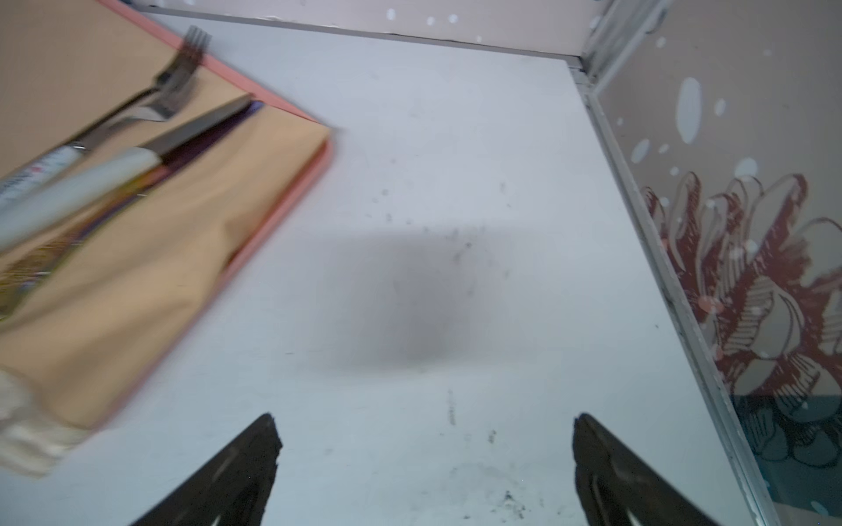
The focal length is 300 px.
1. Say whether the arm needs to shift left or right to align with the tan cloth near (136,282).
Left.
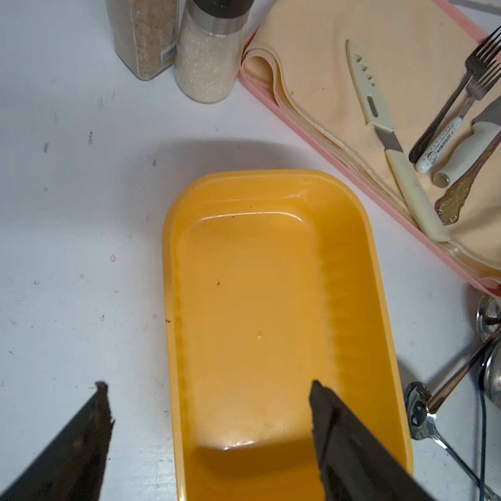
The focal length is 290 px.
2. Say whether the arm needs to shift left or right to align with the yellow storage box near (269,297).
Right.
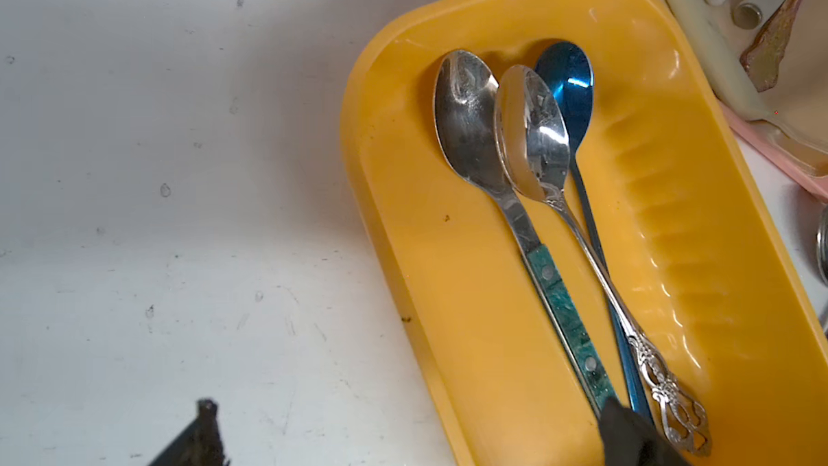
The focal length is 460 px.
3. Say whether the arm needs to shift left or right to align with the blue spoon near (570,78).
Right.
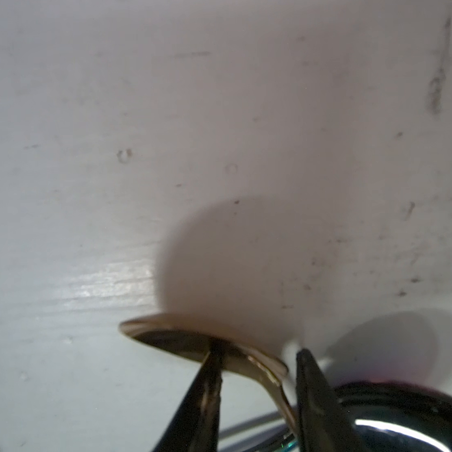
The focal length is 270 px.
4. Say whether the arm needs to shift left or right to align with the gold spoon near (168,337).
Left.
